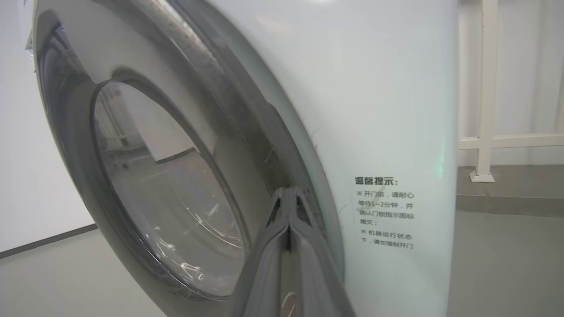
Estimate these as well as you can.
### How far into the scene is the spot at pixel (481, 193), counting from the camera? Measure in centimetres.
The distance from the camera to the spot at pixel (481, 193) is 78.4 cm.

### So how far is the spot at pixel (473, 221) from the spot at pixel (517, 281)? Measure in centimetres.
The distance from the spot at pixel (473, 221) to the spot at pixel (517, 281) is 26.5 cm.

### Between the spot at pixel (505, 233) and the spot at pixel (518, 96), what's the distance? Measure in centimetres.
In the real scene, the spot at pixel (505, 233) and the spot at pixel (518, 96) are separated by 45.2 cm, point to point.

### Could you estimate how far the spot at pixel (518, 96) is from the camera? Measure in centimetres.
Looking through the camera, the spot at pixel (518, 96) is about 66.0 cm away.

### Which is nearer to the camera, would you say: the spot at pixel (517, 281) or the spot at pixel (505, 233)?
Comparing the spot at pixel (517, 281) with the spot at pixel (505, 233), the nearer to the camera is the spot at pixel (517, 281).

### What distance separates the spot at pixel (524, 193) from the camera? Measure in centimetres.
In camera coordinates, the spot at pixel (524, 193) has a depth of 72.8 cm.

